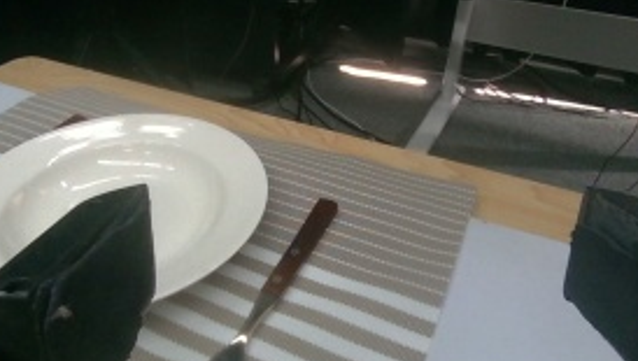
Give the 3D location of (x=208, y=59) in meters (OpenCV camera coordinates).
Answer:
(-0.356, -0.388, 1.621)

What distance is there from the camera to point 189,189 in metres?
0.386

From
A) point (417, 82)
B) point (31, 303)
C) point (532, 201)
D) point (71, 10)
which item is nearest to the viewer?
point (31, 303)

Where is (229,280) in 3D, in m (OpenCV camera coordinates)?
(-0.059, 0.066, 0.330)

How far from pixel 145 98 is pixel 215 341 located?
0.349m

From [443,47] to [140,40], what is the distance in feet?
3.761

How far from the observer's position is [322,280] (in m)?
0.333

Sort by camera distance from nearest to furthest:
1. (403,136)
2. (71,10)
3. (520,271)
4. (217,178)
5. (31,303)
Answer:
(31,303) → (520,271) → (217,178) → (71,10) → (403,136)

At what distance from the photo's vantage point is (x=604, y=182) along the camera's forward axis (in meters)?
1.454

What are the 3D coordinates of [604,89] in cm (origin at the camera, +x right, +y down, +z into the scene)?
(105.2, -33.5, 188.6)

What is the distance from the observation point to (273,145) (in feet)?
1.557

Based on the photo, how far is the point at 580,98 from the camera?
1.828 m

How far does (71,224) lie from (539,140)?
1717 mm

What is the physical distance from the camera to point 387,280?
33.4cm

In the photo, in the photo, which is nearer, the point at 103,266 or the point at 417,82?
the point at 103,266

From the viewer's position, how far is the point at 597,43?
57.15 inches

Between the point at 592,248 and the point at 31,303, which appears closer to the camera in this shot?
the point at 31,303

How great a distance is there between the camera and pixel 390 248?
359 millimetres

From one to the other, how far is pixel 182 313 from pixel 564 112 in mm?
1754

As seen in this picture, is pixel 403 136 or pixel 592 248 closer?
pixel 592 248

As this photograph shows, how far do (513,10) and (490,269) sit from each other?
1.367m

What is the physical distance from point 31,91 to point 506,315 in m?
0.506

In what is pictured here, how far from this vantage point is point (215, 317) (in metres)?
0.307
